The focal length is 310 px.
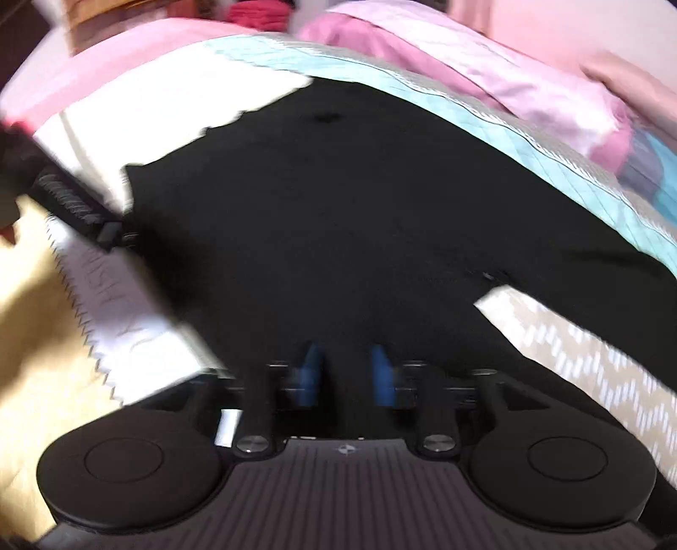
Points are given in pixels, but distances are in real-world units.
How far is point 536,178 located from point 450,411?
1.092 feet

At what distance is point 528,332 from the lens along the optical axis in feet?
0.65

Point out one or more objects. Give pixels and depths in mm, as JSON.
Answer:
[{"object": "pants", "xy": [359, 203], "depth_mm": 231}]

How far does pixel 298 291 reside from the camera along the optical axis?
7.08 inches

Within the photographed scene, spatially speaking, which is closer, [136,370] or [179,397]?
[179,397]

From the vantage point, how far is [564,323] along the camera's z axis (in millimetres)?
202

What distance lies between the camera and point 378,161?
293mm

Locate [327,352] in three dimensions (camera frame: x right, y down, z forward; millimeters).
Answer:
(-8, 37, 158)

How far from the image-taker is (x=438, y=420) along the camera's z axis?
0.07 metres

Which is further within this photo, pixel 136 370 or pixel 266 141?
pixel 266 141

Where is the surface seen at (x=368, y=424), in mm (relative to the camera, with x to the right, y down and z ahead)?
(11, 67, 137)

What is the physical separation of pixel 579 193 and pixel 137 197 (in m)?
0.48

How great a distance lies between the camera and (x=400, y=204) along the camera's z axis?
0.25 metres

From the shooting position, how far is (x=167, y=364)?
166 mm

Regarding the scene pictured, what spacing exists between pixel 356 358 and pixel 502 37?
1.53 m

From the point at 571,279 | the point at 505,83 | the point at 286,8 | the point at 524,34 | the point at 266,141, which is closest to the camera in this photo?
the point at 571,279

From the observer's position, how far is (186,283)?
0.20 meters

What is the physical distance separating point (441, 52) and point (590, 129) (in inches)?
17.72
